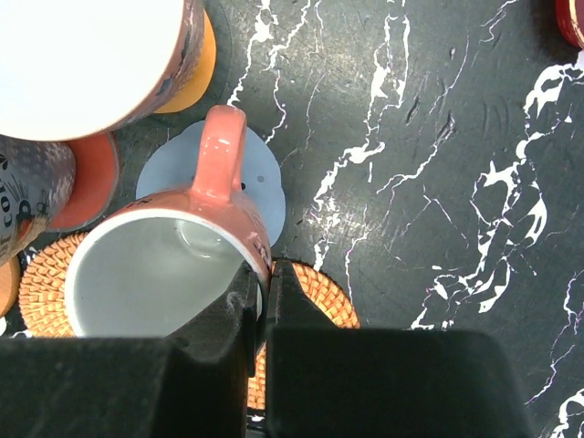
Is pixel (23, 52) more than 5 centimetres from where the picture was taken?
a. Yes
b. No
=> a.
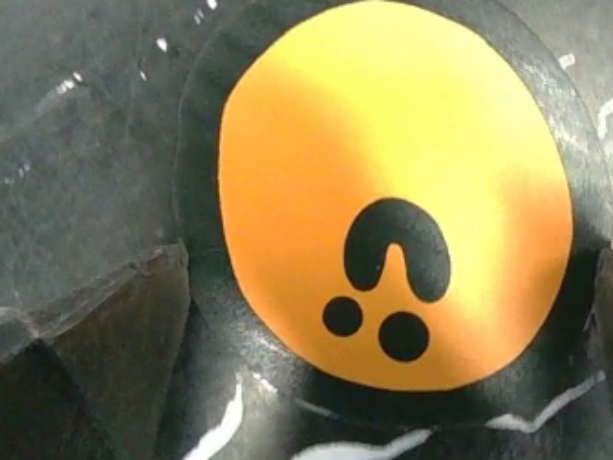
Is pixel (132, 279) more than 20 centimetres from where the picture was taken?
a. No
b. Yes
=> a.
